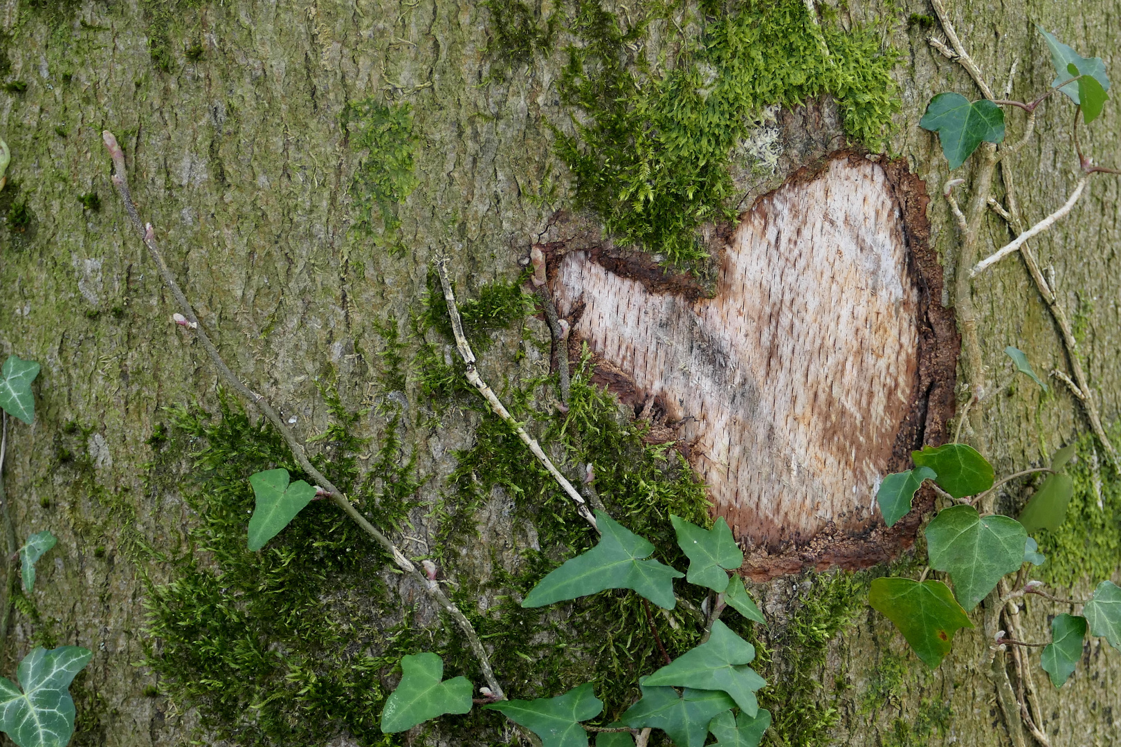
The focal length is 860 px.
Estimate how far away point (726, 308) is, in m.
0.33
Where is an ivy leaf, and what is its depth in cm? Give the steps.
Pixel: (609, 570)
Opposite edges: (526, 595), (684, 573)
Apparent size = √((684 − 526)² + (595 − 573)²) = 160 px
Actual size ≈ 5.5 cm
Depth = focal length × actual size ÷ apparent size = 860 × 5.5 ÷ 160 = 29.6 cm
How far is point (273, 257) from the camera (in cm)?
31.4
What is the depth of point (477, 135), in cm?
31.4
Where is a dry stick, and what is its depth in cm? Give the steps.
Pixel: (286, 430)
Opposite edges: (102, 135), (501, 699)
Apparent size = √((501 − 102)² + (699 − 135)²) = 691 px
Actual size ≈ 25.1 cm
Depth = focal length × actual size ÷ apparent size = 860 × 25.1 ÷ 691 = 31.2 cm
